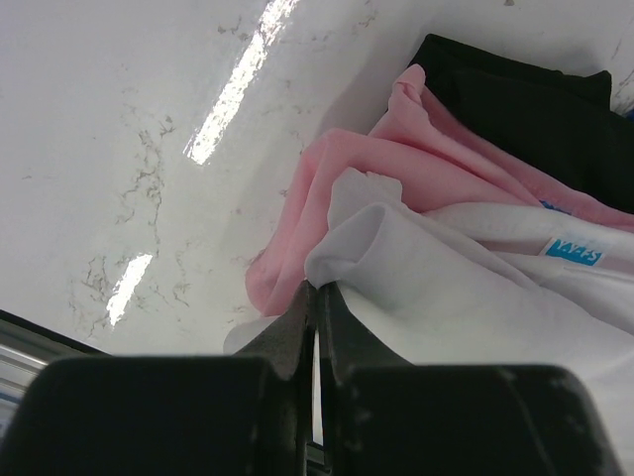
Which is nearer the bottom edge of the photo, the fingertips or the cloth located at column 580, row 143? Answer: the fingertips
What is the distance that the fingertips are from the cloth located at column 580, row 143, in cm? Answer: ~12.7 cm
